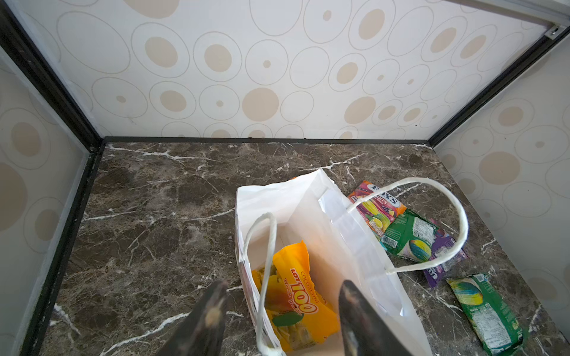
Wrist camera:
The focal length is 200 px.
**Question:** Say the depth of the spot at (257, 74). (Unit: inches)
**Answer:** The spot at (257, 74) sits about 19.6 inches away.

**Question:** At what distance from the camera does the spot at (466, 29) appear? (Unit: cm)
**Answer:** 51.0 centimeters from the camera.

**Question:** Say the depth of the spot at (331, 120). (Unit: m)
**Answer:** About 0.679 meters.

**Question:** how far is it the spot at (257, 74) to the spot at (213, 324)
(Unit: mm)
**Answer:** roughly 514 millimeters

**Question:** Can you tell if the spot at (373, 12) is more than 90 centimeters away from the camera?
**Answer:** no

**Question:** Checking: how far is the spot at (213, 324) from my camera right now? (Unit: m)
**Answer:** I'd say 0.078 meters.

